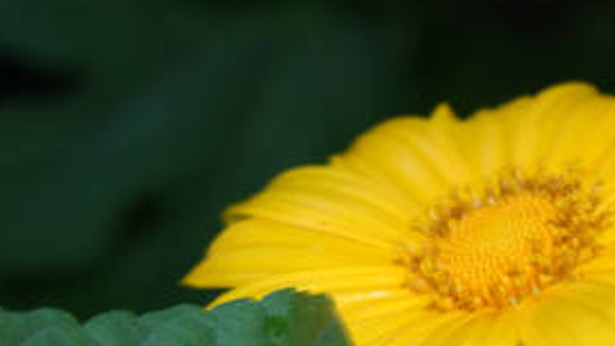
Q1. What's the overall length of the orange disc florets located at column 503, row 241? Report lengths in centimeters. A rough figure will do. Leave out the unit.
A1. 3

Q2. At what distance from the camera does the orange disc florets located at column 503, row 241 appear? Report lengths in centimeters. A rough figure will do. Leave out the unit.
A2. 25

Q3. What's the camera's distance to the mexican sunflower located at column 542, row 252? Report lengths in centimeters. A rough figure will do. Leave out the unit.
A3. 25

